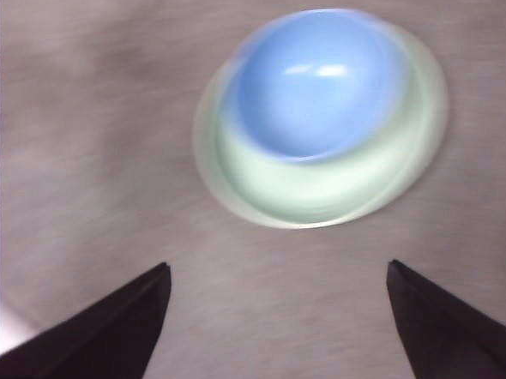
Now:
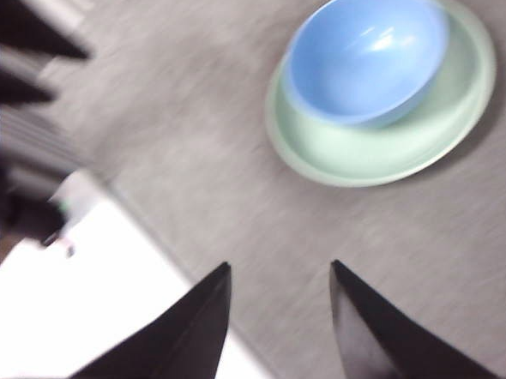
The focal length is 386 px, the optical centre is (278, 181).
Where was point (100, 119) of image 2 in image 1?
out of view
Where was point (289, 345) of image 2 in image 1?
hidden
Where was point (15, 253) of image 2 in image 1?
out of view
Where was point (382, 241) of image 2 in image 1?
[209, 224]
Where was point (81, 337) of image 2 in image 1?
out of view
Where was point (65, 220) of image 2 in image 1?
out of view
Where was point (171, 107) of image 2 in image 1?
out of view
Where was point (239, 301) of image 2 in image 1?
hidden
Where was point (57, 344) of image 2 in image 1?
out of view
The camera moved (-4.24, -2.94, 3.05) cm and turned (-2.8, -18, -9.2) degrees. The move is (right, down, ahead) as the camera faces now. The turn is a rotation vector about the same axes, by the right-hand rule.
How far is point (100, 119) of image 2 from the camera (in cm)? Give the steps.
Match in image 1: out of view, so can't triangulate
Depth ≈ 55.3 cm
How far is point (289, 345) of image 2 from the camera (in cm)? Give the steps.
Match in image 1: hidden, so can't triangulate
Depth ≈ 32.5 cm
